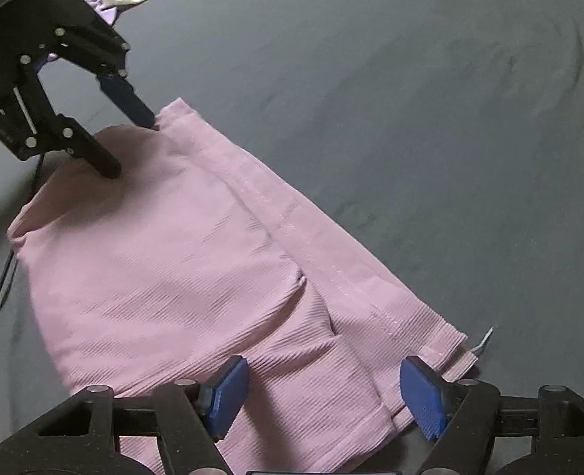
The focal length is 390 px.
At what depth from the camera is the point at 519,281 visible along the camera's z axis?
0.187 metres

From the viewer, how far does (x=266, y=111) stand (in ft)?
0.968

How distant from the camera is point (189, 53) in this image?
374mm

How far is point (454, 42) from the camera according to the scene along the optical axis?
0.307m

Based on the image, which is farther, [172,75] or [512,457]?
[172,75]

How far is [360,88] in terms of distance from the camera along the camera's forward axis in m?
0.290

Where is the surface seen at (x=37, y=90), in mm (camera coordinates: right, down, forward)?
(-170, -100, 210)

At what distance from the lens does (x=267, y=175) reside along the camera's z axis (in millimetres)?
248

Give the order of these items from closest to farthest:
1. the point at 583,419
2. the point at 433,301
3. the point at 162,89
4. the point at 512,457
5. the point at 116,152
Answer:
the point at 583,419, the point at 512,457, the point at 433,301, the point at 116,152, the point at 162,89

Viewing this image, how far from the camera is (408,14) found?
0.343 meters

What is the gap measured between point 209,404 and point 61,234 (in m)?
0.208

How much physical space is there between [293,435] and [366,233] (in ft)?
0.402

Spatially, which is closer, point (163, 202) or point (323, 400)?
point (323, 400)

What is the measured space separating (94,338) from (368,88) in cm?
25.4

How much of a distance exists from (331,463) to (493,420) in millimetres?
85

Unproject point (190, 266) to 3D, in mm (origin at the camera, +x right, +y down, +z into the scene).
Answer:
(-48, 13, 183)

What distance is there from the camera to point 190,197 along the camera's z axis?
0.692 ft

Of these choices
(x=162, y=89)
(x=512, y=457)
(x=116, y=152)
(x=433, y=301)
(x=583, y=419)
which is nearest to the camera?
(x=583, y=419)

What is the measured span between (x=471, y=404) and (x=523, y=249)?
0.153m

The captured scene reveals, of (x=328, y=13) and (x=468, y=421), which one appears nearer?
(x=468, y=421)

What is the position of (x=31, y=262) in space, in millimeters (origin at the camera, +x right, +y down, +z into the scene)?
(-184, 13, 234)

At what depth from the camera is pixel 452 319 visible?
186 millimetres

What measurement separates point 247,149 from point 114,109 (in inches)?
6.88
